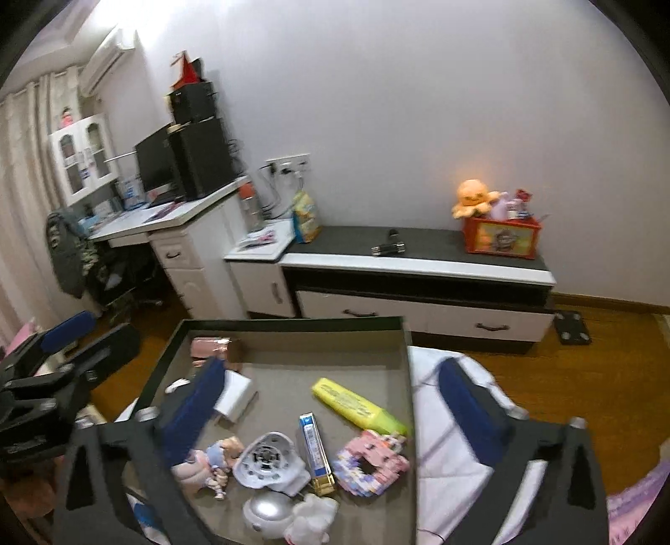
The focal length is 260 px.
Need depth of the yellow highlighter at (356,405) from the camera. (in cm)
Depth: 22.4 cm.

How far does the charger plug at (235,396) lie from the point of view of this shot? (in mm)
Its depth is about 238 mm.

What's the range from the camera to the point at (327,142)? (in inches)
It's about 41.5 in away.

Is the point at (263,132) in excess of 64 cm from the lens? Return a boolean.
true

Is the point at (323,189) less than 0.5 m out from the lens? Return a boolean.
false

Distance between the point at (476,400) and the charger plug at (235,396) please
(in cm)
Around 23.4 cm.

